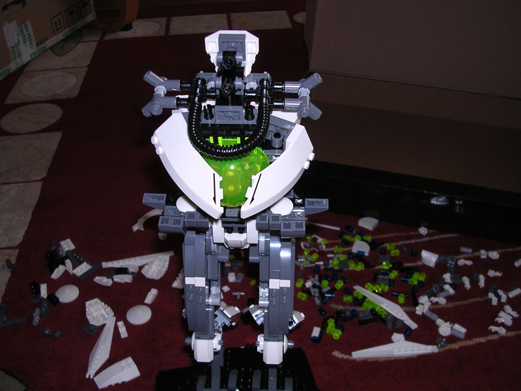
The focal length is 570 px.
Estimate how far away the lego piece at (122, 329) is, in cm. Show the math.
Endpoints: (119, 321), (125, 338)
True size ≈ 2.3 cm
Apparent size = √((125 − 119)² + (338 − 321)²) = 18 px
Distance from the camera = focal length × true size / apparent size = 570 × 2.3 / 18 = 72.8 cm
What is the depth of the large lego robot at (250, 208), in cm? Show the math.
Endpoints: (257, 36), (265, 364)
True size ≈ 23.3 cm
Apparent size = √((265 − 257)² + (364 − 36)²) = 328 px
Distance from the camera = focal length × true size / apparent size = 570 × 23.3 / 328 = 40.5 cm
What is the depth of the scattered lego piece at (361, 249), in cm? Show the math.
Endpoints: (351, 248), (369, 248)
True size ≈ 2.6 cm
Apparent size = 369 − 351 = 18 px
Distance from the camera = focal length × true size / apparent size = 570 × 2.6 / 18 = 82.3 cm
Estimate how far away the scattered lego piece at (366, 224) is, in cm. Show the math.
Endpoints: (358, 220), (376, 226)
True size ≈ 2.9 cm
Apparent size = √((376 − 358)² + (226 − 220)²) = 19 px
Distance from the camera = focal length × true size / apparent size = 570 × 2.9 / 19 = 87.0 cm
